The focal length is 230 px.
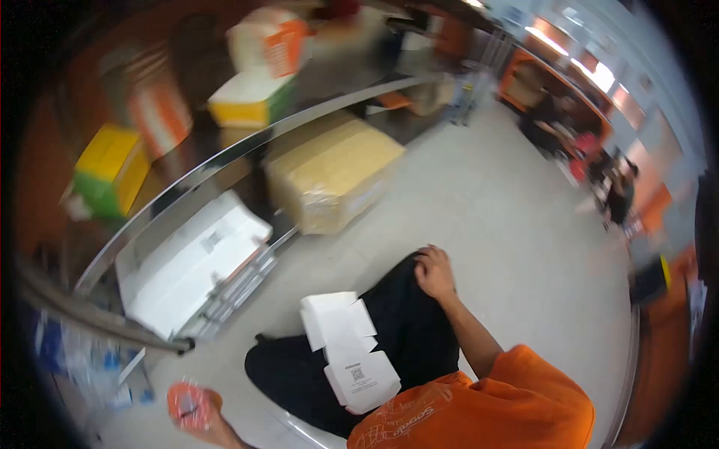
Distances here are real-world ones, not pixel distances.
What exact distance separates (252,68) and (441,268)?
1.945 feet

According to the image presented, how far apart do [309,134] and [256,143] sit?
269 millimetres

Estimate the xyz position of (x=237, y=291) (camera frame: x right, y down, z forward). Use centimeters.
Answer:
(-30.5, 15.6, 48.1)

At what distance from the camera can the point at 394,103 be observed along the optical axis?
3.191 feet

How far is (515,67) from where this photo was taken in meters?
1.699

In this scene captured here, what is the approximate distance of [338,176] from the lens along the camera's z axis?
548mm

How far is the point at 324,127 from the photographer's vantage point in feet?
2.070

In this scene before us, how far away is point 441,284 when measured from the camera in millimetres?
507

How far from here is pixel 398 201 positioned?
0.918 metres

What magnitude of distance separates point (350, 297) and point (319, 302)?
8.7 centimetres

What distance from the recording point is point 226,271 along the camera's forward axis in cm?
36.8

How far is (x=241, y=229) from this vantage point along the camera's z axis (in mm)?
416

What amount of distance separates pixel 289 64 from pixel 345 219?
1.442ft

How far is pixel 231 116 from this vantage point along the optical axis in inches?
11.72

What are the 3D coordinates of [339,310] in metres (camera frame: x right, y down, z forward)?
(-0.062, 0.213, 0.555)

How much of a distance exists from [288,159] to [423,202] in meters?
0.638

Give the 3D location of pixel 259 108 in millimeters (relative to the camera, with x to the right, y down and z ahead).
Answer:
(-164, -185, 297)
